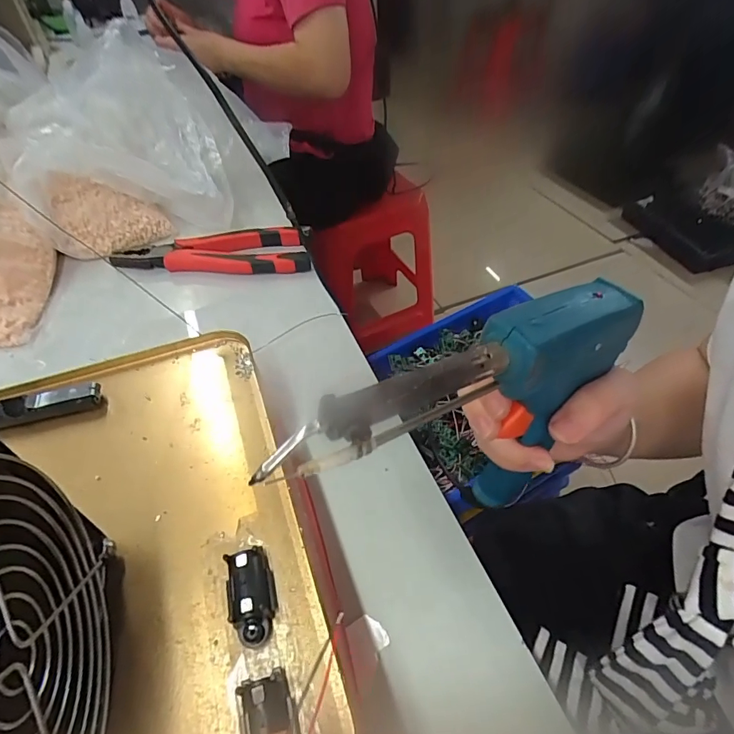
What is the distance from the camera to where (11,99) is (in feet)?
1.607

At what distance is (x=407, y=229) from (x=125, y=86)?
82.9 centimetres

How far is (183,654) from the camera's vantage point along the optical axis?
175 millimetres

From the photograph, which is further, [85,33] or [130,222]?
[85,33]

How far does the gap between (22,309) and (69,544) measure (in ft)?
1.054

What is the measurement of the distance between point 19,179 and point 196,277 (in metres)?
0.174

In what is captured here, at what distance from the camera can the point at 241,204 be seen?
53.6 cm

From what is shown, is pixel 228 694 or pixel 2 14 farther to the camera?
pixel 2 14

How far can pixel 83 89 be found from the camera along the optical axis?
462mm

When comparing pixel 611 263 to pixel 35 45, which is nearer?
pixel 35 45

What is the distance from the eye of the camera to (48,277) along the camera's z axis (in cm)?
42.4

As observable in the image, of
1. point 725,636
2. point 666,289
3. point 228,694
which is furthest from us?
point 666,289

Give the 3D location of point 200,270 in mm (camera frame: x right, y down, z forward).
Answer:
(-165, -96, 441)

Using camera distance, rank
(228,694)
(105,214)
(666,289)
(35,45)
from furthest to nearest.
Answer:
(666,289) > (35,45) > (105,214) > (228,694)

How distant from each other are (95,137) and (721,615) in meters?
0.623

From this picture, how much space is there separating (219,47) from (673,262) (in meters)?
1.759

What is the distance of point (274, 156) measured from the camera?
21.12 inches

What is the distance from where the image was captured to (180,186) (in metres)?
0.438

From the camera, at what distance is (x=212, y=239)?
45.0 cm

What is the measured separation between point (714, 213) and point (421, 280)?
120.6 centimetres

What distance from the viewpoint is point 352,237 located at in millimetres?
1132

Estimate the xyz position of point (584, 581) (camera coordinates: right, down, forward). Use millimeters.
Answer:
(187, 184, 382)

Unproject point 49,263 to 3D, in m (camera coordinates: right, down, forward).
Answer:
(-0.310, -0.101, 0.435)
